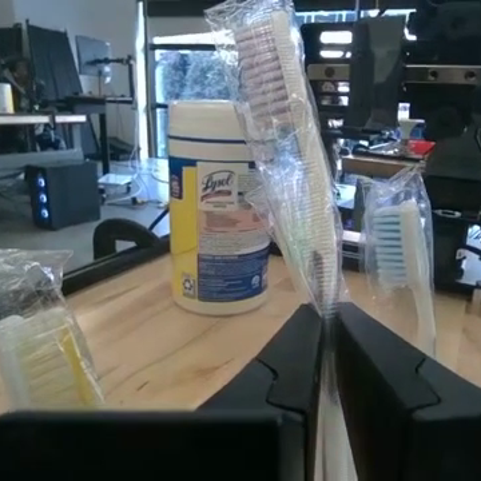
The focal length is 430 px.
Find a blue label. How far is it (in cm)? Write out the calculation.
Pixel: (231, 274)
Edge pixels: (198, 281), (266, 271)
Size in pixels = √((266 - 198)² + (281 - 271)²) = 69 px
Real size ≈ 7.1 cm
Depth = focal length × real size / size in pixels = 430 × 7.1 / 69 = 44.2 cm
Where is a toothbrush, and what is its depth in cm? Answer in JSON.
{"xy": [398, 238], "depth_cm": 14.1}
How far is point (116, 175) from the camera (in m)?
4.518
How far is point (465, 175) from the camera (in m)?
0.500
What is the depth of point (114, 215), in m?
3.653
